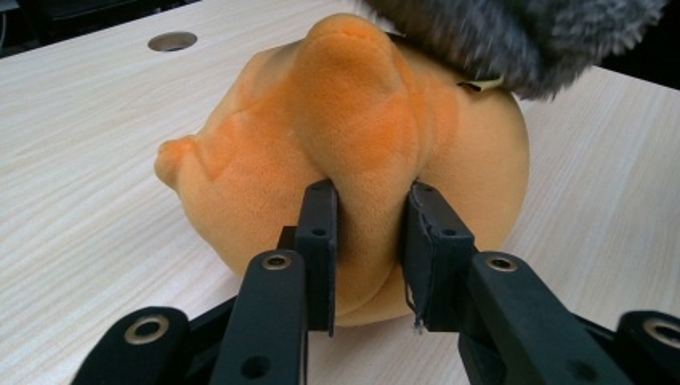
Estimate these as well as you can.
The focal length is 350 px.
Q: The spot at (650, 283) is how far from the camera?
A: Depth: 0.179 m.
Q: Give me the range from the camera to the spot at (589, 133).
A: Its depth is about 0.269 m.
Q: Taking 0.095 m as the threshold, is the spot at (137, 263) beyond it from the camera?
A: Yes.
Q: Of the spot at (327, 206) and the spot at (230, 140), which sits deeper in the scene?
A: Looks like the spot at (230, 140).
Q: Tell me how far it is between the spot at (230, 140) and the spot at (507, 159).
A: 0.097 m
